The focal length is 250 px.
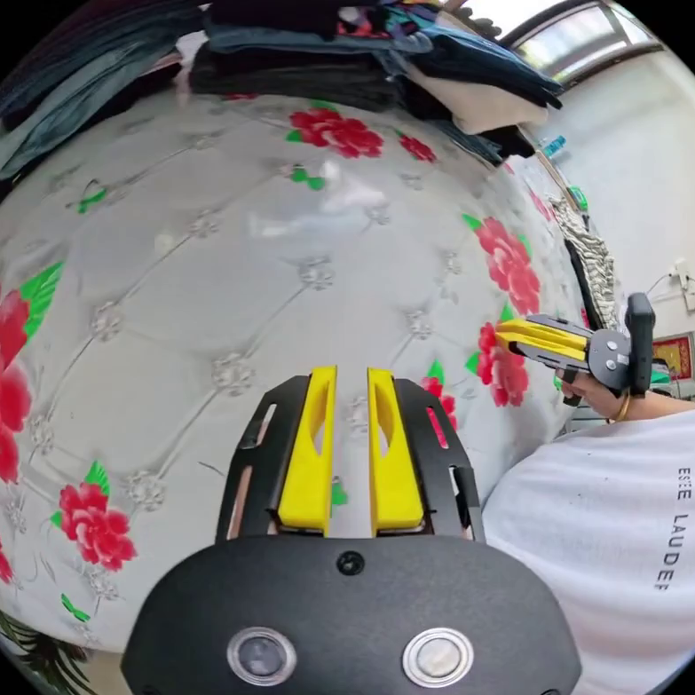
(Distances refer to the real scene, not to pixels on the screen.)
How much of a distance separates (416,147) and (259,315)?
0.411 metres

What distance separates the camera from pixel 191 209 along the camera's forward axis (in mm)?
187

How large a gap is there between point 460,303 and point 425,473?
26.6 cm

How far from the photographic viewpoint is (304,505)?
0.198 ft

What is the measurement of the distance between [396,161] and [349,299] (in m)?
0.262

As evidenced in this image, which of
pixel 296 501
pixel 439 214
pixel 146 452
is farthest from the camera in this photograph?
pixel 439 214

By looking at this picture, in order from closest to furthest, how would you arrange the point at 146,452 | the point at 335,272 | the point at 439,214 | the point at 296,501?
1. the point at 296,501
2. the point at 146,452
3. the point at 335,272
4. the point at 439,214

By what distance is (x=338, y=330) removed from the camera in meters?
0.215

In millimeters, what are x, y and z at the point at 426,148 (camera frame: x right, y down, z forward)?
(140, -370, 368)

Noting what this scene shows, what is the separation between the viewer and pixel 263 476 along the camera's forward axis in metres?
0.067

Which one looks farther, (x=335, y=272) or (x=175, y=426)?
(x=335, y=272)

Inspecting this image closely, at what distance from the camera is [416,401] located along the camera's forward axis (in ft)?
0.317

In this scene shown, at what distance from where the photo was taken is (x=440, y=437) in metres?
0.081

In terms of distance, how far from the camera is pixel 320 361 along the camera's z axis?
7.89 inches

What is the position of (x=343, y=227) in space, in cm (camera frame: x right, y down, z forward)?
(-0.5, -12.5, 24.6)

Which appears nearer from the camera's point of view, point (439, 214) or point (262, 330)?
point (262, 330)

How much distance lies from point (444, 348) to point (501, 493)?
0.632ft

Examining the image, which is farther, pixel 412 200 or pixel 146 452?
pixel 412 200

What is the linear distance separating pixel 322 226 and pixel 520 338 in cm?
26.2

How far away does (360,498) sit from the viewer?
0.187 m

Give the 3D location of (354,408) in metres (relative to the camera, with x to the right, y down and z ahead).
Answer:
(0.006, 0.051, 0.204)

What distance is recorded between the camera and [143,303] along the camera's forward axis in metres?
0.157

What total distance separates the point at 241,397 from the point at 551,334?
0.339 m
